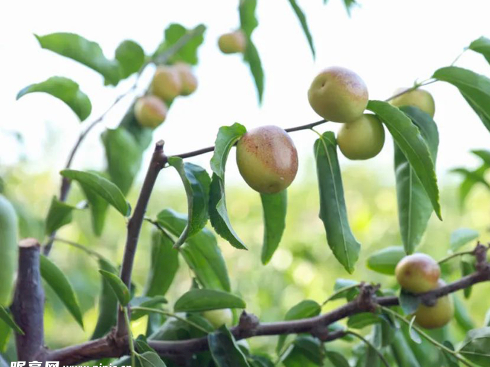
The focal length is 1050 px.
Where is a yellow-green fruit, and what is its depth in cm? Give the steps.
Pixel: (267, 159)
Endpoints: (259, 128), (274, 192)
Size in the image = √((274 - 259)² + (192 - 128)²) = 66 px
Physical size ≈ 3.0 cm
Depth = focal length · physical size / size in the image = 1050 · 3.0 / 66 = 47.7 cm
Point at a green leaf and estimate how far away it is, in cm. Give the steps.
Pixel: (334, 203)
Endpoints: (322, 134), (349, 272)
Size in the image = √((349 - 322)² + (272 - 134)²) = 141 px
Physical size ≈ 6.7 cm
Depth = focal length · physical size / size in the image = 1050 · 6.7 / 141 = 49.9 cm
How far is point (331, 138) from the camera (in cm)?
50.7
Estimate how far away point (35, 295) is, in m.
0.521
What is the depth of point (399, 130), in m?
0.486
